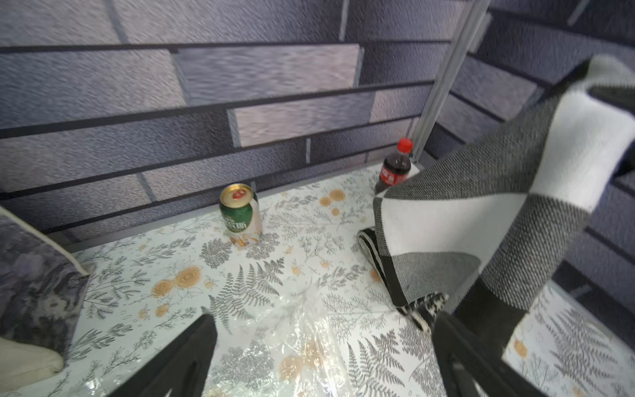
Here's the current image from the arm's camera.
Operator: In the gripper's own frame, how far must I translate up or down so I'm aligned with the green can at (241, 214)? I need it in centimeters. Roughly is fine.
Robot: Go 11 centimeters down.
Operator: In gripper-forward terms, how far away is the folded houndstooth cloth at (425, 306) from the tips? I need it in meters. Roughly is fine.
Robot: Approx. 0.20 meters.
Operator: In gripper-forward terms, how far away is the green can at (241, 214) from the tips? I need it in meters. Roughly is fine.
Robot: Approx. 0.26 meters.
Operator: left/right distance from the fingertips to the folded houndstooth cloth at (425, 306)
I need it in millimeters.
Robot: Approximately 180 millimeters right.
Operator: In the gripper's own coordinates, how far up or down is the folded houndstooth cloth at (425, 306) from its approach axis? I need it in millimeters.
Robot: It's 243 millimeters down in the gripper's frame.
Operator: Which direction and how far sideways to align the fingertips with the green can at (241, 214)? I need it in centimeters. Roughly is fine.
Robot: Around 14 centimeters left.
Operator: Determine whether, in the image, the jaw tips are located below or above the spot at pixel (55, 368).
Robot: In the image, the jaw tips are above the spot at pixel (55, 368).
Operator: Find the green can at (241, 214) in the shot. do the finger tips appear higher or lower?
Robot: The finger tips are lower in the shot.
